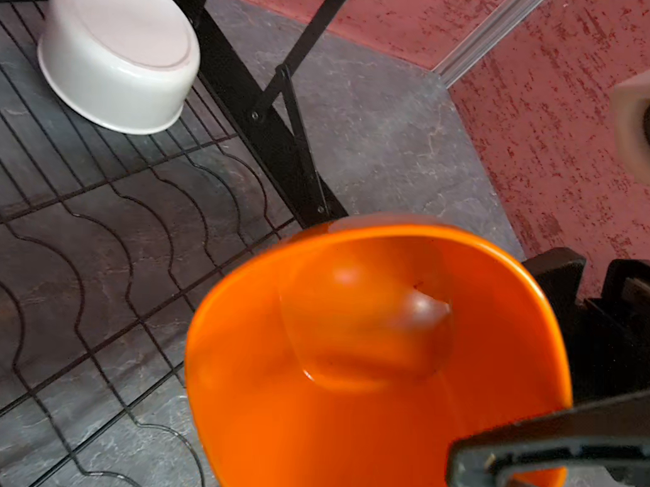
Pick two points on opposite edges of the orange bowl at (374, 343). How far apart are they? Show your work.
Real size ≈ 11.5 cm
Edge pixels: (194, 419), (566, 363)
Size in the image = √((566 − 194)² + (419 − 363)²) = 376 px
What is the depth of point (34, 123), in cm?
30.6
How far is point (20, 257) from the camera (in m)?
0.266
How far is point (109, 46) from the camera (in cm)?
27.4
